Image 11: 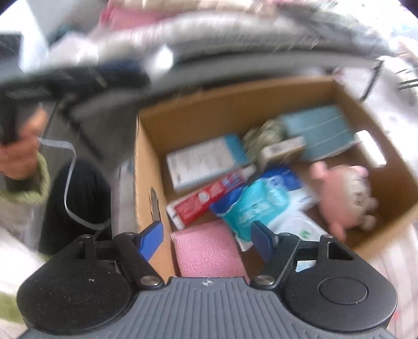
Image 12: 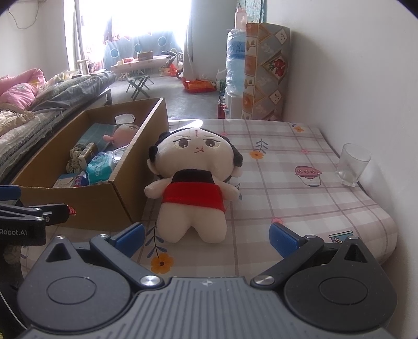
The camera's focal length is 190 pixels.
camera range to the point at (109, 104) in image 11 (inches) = 27.4
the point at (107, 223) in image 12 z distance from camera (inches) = 11.6
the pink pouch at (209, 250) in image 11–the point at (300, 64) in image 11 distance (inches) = 34.2
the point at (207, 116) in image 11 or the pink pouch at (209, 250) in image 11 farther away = point at (207, 116) in image 11
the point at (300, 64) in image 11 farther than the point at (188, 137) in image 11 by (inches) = 14.7
